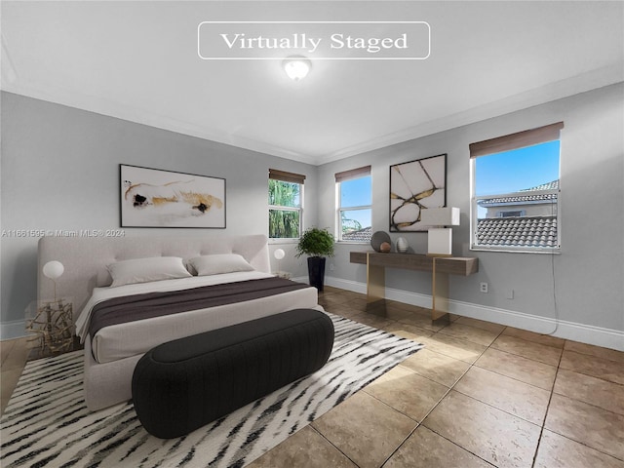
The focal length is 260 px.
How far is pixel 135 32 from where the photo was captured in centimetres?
196

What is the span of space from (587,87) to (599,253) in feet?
5.21

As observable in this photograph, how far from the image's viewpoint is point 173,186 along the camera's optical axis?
11.6 feet

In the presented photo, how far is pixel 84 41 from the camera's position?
205cm

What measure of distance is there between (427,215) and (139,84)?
351 centimetres

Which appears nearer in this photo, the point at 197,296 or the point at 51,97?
the point at 197,296

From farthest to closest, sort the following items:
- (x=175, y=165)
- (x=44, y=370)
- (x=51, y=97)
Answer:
(x=175, y=165) > (x=51, y=97) > (x=44, y=370)

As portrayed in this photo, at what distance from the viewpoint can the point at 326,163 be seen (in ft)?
16.9

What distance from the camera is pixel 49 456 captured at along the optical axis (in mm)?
1263

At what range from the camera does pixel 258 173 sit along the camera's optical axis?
4434 millimetres

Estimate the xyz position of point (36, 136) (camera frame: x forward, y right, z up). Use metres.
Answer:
(2.69, -2.80, 1.00)

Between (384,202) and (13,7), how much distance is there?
4141 mm

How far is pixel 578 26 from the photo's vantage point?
1.91 metres

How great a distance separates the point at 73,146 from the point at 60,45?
1134 millimetres

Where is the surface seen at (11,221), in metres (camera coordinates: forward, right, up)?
(2.58, -2.94, 0.12)

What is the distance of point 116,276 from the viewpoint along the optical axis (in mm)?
2680

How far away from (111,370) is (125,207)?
228 cm

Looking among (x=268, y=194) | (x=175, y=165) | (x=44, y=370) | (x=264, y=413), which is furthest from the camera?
(x=268, y=194)

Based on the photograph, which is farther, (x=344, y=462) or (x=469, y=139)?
(x=469, y=139)

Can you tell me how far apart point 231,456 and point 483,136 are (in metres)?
3.84

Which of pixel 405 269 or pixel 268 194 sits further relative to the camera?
pixel 268 194

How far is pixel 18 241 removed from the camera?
2621 millimetres

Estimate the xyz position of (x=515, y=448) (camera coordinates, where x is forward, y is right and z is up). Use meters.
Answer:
(1.34, 1.03, -1.08)
